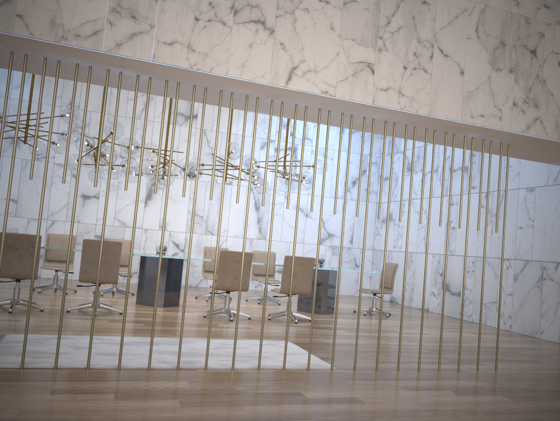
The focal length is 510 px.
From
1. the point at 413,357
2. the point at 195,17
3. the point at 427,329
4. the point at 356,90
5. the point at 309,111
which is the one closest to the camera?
the point at 195,17

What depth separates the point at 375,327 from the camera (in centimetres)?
800

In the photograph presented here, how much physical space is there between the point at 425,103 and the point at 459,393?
2666mm

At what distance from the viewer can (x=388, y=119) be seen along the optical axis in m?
5.26

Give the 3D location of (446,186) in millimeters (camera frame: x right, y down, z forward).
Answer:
(3582, -511, 11031)

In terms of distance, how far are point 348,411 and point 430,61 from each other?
10.9 ft

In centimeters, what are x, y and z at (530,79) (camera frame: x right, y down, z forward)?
(264, -138, 540)

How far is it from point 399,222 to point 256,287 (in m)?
3.85

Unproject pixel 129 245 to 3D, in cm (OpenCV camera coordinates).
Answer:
(-281, 66, 961)

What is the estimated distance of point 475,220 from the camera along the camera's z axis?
33.0 ft

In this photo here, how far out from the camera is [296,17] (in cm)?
455

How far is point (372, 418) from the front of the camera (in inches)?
138

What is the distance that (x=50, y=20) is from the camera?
12.8 ft

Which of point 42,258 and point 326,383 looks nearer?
point 326,383

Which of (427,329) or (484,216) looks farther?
(484,216)

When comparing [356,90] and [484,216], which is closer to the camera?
[356,90]

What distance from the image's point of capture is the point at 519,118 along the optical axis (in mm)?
5331

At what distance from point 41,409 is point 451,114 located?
4263 millimetres

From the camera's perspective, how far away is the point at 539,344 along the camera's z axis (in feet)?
25.1

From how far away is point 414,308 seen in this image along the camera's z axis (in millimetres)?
11642

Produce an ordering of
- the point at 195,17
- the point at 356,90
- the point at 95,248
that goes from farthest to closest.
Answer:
1. the point at 95,248
2. the point at 356,90
3. the point at 195,17

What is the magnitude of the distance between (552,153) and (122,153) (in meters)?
8.85

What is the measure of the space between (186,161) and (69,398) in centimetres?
205
